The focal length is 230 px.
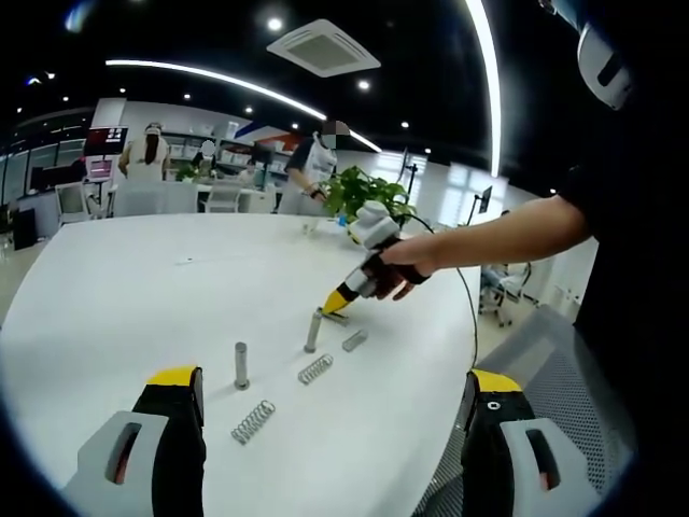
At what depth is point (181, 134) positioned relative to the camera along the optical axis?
10.537ft

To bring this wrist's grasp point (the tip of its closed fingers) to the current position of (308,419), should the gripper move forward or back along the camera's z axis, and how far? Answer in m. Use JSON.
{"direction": "forward", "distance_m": 0.073}

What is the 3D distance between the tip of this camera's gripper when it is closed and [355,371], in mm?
177

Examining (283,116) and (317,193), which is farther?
(283,116)

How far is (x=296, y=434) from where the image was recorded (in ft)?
0.55

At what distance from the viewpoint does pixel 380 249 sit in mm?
364

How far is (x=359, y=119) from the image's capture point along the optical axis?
412.9 centimetres

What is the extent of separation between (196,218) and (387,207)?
0.83m

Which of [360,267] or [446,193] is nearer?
[360,267]

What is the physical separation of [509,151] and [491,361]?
449.8 cm

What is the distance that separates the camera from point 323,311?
15.32 inches

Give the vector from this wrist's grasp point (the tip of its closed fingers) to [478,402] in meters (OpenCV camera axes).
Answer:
(0.054, -0.003, -0.046)

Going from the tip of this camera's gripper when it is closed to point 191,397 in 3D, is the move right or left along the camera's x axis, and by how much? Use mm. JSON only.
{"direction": "left", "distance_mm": 64}

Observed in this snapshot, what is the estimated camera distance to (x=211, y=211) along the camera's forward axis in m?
2.64

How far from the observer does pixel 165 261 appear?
0.41 meters

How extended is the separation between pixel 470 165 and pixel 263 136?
4945 mm

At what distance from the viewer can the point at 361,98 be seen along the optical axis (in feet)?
10.75

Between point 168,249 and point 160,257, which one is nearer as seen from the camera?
point 160,257

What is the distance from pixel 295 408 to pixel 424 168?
5550 millimetres

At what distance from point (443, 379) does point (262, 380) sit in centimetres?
24.9

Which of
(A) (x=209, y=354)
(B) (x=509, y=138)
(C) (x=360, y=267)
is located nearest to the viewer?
(A) (x=209, y=354)

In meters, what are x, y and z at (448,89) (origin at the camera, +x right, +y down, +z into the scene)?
(1.525, -2.502, 2.208)

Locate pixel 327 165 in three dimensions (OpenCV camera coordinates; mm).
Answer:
(-91, -741, 1539)

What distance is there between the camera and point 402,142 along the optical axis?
180.40 inches

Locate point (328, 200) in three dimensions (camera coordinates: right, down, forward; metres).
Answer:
(-0.048, -0.282, 0.939)

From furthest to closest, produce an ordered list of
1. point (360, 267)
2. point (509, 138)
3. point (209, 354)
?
point (509, 138) > point (360, 267) > point (209, 354)

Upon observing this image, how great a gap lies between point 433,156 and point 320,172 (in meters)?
4.29
